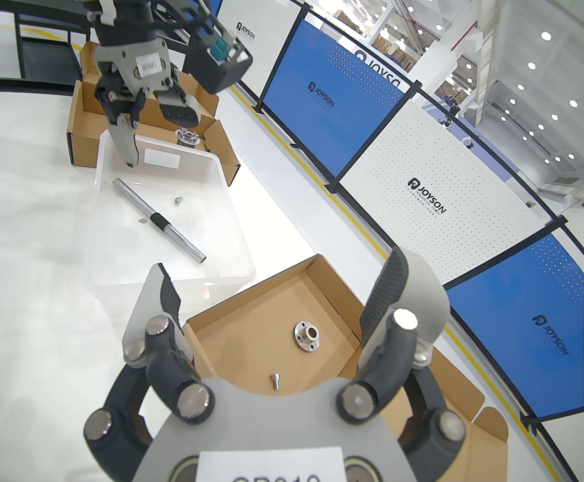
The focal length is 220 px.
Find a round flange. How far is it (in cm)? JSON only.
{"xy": [307, 335], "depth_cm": 37.2}
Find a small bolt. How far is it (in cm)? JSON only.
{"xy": [276, 379], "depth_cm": 31.3}
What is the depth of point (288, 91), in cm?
143.9
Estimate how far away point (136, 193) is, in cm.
39.4
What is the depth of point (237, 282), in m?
0.314
